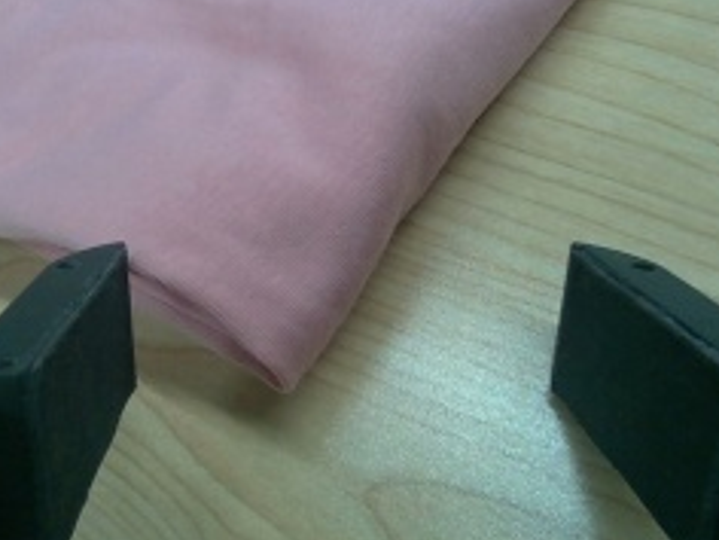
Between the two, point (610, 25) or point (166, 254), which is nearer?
point (166, 254)

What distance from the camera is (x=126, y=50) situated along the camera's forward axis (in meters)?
0.143

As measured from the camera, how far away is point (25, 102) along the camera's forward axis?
0.469 feet

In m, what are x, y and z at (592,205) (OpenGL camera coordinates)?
(0.043, 0.012, -0.128)

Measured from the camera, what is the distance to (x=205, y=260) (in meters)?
0.105

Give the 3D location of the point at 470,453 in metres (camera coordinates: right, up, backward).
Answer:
(0.017, -0.029, -0.109)

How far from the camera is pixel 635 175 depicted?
0.427ft

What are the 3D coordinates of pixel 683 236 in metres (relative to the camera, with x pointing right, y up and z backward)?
(0.056, 0.006, -0.122)

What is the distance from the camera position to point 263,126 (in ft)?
0.386

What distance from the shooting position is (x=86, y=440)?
0.078 m

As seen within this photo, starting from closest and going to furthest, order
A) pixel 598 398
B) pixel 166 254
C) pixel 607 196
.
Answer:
pixel 598 398, pixel 166 254, pixel 607 196

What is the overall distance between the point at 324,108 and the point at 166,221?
3.5 cm

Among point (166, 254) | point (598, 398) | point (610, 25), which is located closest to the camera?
point (598, 398)

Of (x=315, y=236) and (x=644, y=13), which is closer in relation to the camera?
(x=315, y=236)

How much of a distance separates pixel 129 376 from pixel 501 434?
60mm

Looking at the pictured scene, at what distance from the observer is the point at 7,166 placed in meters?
0.134

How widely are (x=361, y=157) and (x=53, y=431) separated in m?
0.068

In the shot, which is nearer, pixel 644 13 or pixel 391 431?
pixel 391 431

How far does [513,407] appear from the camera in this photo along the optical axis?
0.367 feet

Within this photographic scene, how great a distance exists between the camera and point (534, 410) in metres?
0.111

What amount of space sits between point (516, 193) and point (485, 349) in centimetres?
3.4

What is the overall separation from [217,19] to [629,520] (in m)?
0.119
